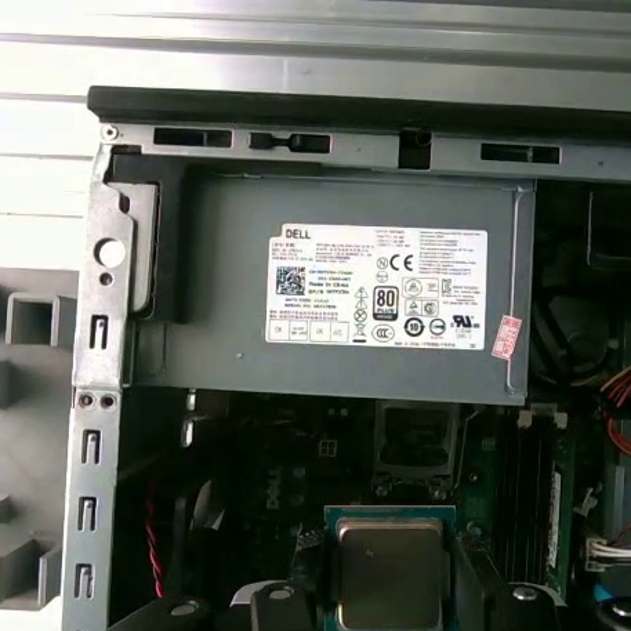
A grasp on the power supply requires a jaw opening of about 7.8 cm.
Checking the socket against the cpu, the one with less depth is the cpu.
The power supply is at a depth of 19.5 cm.
The maximum extent of the power supply is roughly 12.3 cm.
